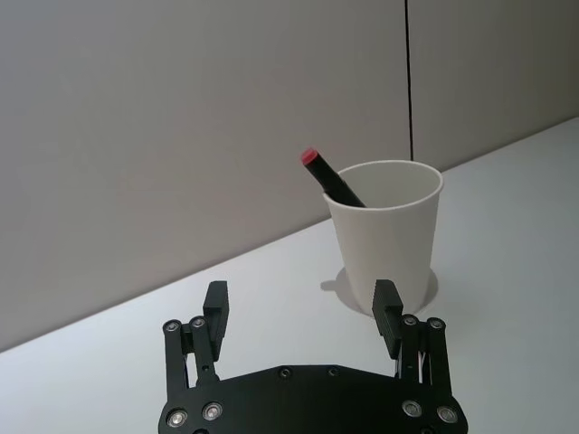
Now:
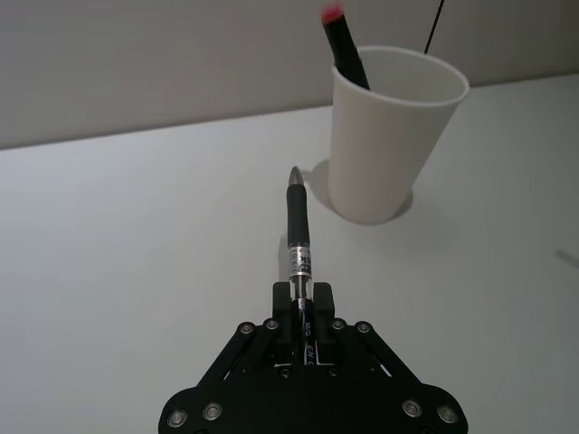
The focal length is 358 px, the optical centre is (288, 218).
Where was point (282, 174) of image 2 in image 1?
[309, 290]
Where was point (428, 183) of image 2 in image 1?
[448, 263]
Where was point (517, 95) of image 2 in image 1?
[511, 158]
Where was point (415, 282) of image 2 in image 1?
[461, 369]
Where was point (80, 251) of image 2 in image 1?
[139, 407]
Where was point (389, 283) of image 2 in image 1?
hidden
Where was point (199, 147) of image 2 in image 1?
[231, 282]
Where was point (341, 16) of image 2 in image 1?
[317, 155]
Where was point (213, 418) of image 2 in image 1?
on the gripper
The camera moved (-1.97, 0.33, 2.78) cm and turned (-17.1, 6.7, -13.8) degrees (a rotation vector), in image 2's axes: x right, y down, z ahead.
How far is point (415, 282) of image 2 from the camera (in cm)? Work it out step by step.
Match in image 1: (461, 369)
Lens distortion: small
With the camera's turn undone = (461, 369) rotated by (17.1, -6.7, 13.8) degrees = (377, 278)
Disparity in x = 377 − 415 = -38 px
Pixels from centre = 377 − 288 = 89 px
Depth = (focal length × move right − pixels from centre × move ahead) ÷ disparity = (358 × (-1.97) − 89 × 2.78) ÷ (-38) = (-705.26 − 247.42) ÷ (-38) = -952.68 ÷ (-38) = 25.1 cm
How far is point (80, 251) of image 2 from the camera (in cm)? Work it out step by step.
Match in image 1: (139, 407)
Lens distortion: small
With the camera's turn undone = (139, 407) rotated by (17.1, -6.7, 13.8) degrees = (76, 251)
Disparity in x = 76 − 80 = -4 px, too small to triangulate
Depth by eye ≈ 25.2 cm
